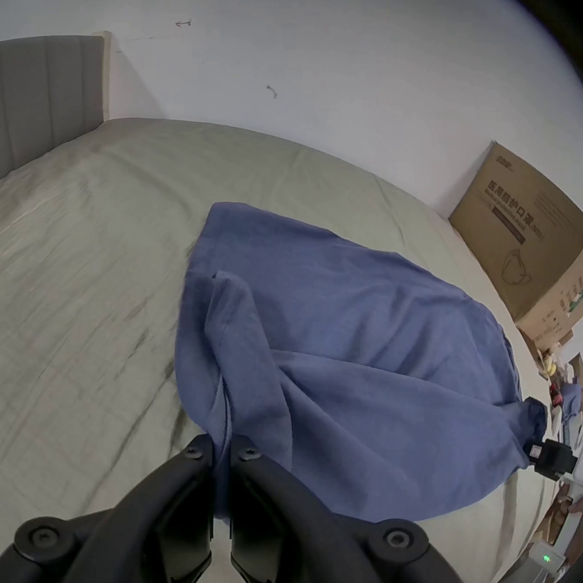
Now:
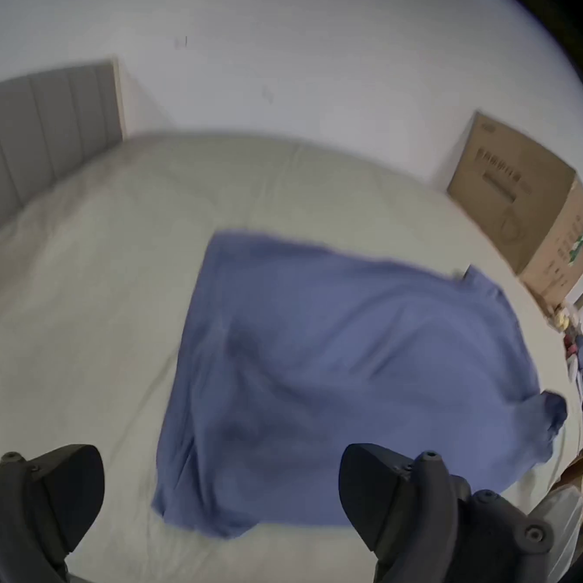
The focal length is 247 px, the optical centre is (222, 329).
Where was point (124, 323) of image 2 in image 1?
[35, 421]
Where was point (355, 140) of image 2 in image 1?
[364, 148]
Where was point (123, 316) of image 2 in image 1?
[33, 408]
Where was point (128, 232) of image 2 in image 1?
[61, 253]
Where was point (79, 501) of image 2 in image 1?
on the gripper
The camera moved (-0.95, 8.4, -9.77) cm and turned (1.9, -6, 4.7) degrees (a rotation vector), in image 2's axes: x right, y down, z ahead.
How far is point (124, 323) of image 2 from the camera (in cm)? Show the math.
Same point in image 1: (35, 421)
Lens distortion: too large to triangulate
Depth by eye ≈ 23.9 cm
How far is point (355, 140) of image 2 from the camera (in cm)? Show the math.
Same point in image 1: (364, 148)
Lens distortion: too large to triangulate
Depth by eye ≈ 71.0 cm
